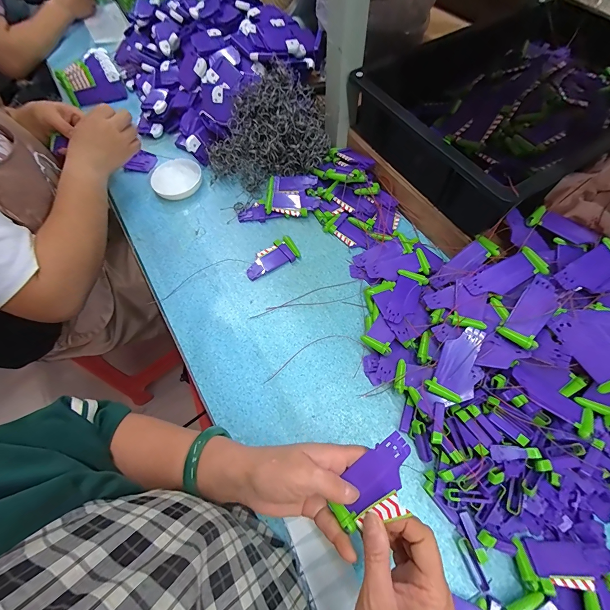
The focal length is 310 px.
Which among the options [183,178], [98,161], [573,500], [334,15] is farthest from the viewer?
[183,178]

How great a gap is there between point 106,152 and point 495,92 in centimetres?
63.4

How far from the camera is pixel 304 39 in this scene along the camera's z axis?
1.949 feet

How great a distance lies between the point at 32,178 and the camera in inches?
19.33

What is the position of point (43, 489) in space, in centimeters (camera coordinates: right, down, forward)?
(-17.8, 12.6, 21.0)

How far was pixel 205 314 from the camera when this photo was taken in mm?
465

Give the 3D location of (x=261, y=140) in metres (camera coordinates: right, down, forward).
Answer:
(-0.077, -0.289, 0.541)

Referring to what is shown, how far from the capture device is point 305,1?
60.1cm

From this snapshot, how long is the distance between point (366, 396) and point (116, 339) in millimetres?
580

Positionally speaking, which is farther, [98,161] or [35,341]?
[35,341]

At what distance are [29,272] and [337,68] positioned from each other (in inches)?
20.58

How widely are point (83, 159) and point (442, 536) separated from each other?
0.692 m

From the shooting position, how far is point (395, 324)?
1.335 ft

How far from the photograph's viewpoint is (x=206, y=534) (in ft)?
0.761

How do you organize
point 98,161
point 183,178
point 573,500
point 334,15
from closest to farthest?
point 573,500 < point 334,15 < point 98,161 < point 183,178

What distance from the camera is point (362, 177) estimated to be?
1.692 feet

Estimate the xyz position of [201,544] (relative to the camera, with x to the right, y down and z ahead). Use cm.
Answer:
(-7.4, 17.2, 22.1)

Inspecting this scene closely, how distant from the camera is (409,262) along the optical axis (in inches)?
18.10

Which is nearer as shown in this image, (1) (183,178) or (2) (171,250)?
(2) (171,250)

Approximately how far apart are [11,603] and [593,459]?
19.15 inches

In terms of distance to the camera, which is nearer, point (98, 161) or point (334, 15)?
point (334, 15)

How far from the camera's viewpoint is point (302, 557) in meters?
0.334

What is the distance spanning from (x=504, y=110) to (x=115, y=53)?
3.043 ft
